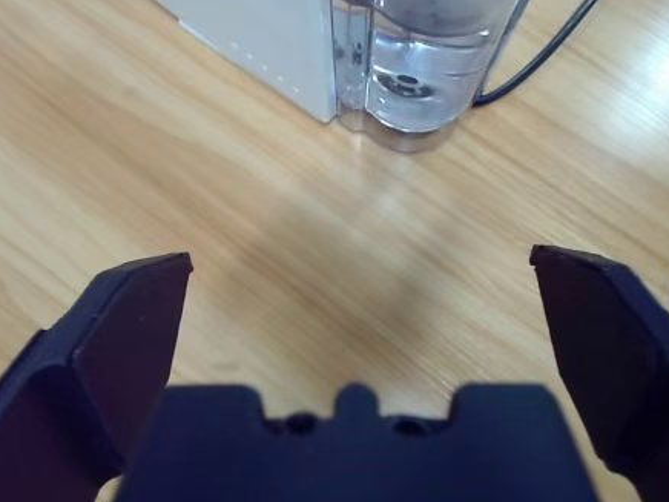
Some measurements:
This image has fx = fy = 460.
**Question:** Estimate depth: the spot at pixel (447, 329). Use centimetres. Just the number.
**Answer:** 25.8

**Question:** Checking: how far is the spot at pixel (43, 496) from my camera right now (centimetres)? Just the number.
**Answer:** 6.9

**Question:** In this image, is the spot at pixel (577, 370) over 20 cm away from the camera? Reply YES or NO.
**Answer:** NO

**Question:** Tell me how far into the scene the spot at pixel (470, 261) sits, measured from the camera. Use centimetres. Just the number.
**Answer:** 26.8

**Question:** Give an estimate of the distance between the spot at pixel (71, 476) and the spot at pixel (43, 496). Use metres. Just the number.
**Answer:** 0.007

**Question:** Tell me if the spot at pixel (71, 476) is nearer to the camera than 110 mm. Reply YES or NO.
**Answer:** YES

